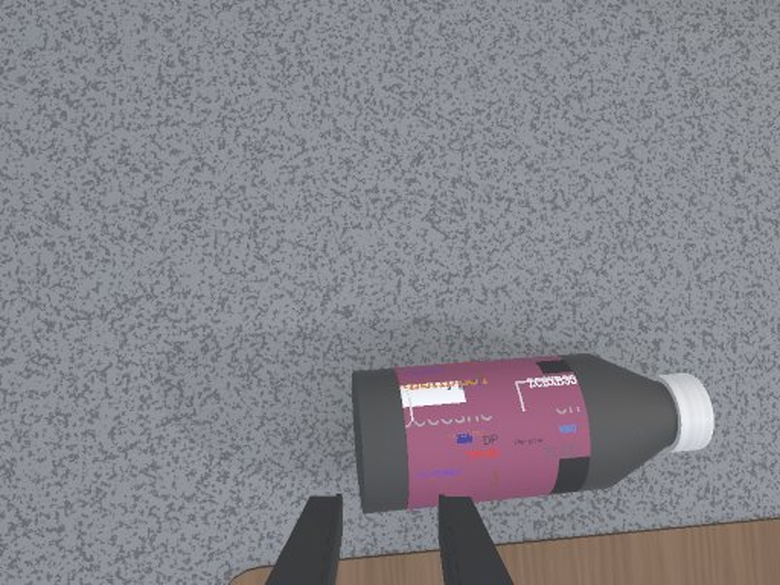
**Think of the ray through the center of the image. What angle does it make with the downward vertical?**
9 deg

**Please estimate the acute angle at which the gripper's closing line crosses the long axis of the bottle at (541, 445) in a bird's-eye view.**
5 deg

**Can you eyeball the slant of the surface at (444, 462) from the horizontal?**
14 deg

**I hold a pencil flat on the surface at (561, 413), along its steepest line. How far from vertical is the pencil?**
75 deg

